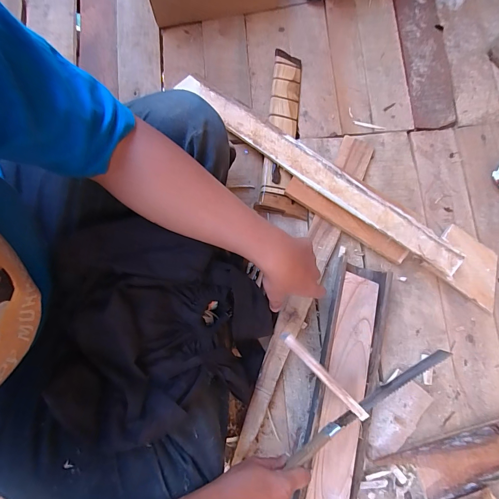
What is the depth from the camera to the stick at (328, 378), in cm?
42.1
